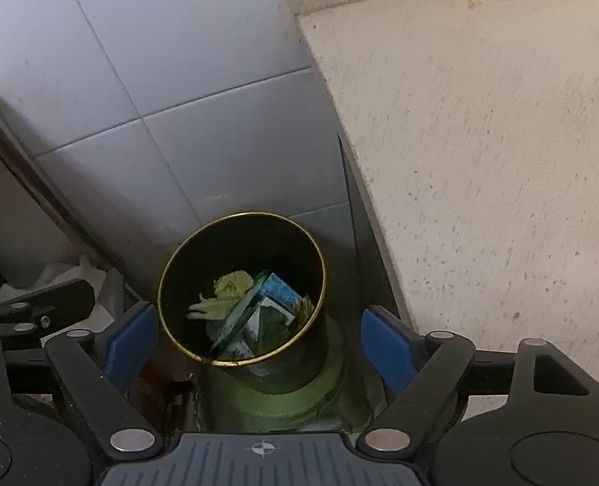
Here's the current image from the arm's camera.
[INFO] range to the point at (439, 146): 24.9cm
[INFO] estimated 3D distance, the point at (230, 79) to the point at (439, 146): 28.3cm
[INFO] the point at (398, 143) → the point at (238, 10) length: 24.5cm
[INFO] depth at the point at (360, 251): 70.8cm
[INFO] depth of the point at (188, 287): 61.3cm
